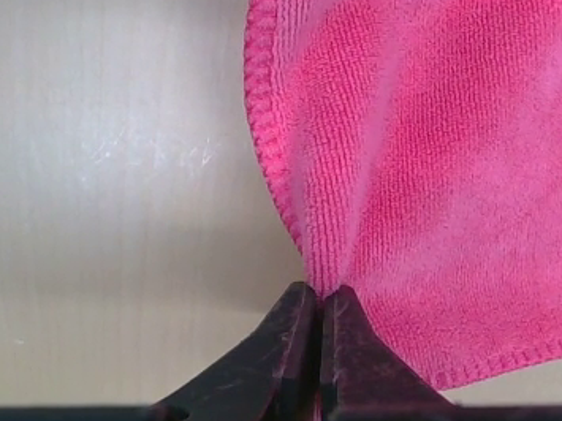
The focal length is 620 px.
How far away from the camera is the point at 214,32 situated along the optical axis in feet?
0.518

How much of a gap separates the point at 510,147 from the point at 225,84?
0.244 feet

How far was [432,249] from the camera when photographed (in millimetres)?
158

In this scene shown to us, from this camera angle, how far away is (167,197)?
0.173m

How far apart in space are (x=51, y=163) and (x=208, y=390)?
4.23 inches

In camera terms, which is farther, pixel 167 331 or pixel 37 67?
pixel 167 331

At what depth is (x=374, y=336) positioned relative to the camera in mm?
104

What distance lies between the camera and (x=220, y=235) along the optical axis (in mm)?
176

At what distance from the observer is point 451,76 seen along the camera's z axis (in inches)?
5.75

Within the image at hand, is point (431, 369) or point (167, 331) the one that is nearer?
point (431, 369)

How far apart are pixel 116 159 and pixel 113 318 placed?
0.049m

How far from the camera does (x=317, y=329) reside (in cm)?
11.3

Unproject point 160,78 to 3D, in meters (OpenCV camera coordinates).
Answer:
(-0.030, -0.034, 0.162)

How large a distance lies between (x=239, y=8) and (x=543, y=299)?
112 millimetres

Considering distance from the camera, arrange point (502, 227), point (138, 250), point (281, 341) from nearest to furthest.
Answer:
point (281, 341) → point (502, 227) → point (138, 250)

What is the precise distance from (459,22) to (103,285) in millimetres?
120

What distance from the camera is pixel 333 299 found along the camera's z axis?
0.419ft

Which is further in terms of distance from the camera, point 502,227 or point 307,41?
point 502,227

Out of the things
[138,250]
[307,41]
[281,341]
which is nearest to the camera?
[281,341]

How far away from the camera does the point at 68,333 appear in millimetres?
189

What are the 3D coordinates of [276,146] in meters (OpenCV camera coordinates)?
(-0.001, -0.014, 0.142)

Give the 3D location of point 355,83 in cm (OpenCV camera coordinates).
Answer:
(1.7, -2.8, 13.7)
